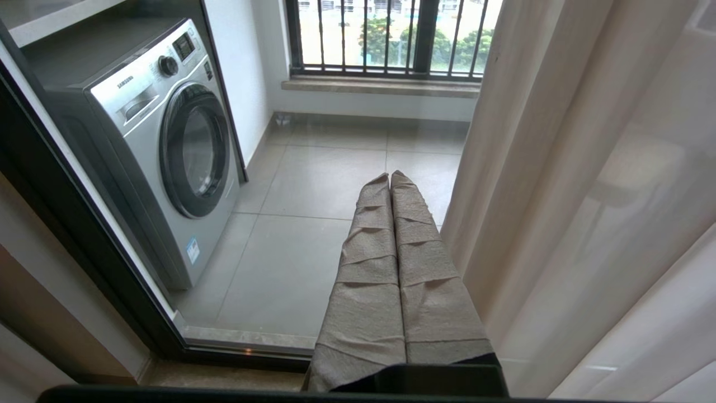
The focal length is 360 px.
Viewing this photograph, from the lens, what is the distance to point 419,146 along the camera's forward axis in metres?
1.879

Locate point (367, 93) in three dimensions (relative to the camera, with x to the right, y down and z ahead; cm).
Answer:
(2.6, -58.6, 188.0)

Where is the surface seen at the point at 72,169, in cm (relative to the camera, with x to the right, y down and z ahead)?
(-55.1, -7.0, 68.1)

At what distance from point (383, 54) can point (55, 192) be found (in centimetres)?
156.9

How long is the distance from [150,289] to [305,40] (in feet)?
4.627

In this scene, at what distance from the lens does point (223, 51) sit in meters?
1.393

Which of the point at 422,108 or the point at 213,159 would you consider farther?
the point at 422,108

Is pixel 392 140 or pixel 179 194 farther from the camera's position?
pixel 392 140

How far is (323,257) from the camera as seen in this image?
4.718ft

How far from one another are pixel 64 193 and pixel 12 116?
0.169m

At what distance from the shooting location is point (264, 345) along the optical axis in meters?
1.137

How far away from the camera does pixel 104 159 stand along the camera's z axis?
92.4cm

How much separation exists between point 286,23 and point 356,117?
1.902ft

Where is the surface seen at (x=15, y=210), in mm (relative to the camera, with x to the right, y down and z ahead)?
(-657, 7, 677)

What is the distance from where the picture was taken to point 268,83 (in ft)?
6.075

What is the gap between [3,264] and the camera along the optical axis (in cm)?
68.3

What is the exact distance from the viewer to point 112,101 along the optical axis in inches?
34.41

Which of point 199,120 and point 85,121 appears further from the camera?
point 199,120

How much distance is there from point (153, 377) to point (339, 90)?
4.794 ft

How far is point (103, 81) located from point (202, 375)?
86.2cm

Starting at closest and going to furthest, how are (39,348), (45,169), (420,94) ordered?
(45,169) → (39,348) → (420,94)

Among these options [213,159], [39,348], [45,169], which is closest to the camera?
[45,169]

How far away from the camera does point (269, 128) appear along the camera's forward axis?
1930mm
